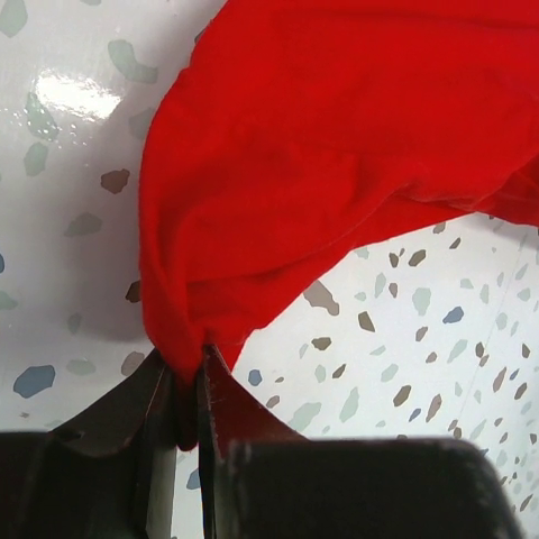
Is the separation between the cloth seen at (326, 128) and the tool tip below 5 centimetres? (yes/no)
No
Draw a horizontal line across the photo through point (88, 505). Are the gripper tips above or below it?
Above
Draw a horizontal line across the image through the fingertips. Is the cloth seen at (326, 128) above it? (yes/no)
Yes
